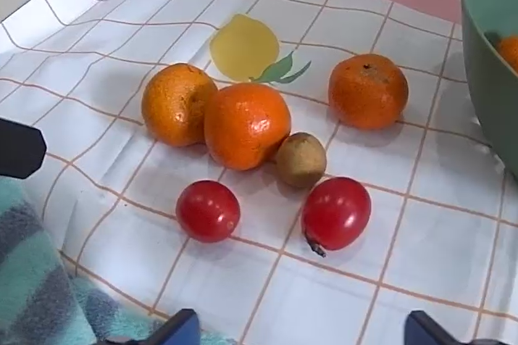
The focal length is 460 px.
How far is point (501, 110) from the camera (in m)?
0.194
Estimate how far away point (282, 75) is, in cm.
28.7
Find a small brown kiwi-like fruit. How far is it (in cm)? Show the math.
Pixel: (301, 159)
Endpoints: (287, 184), (315, 137)
Size in pixels = sqrt((315 - 287)^2 + (184 - 137)^2) = 55 px
Physical size: about 2.7 cm
Depth = focal length * physical size / size in pixels = 460 * 2.7 / 55 = 22.6 cm
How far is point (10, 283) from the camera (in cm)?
14.7
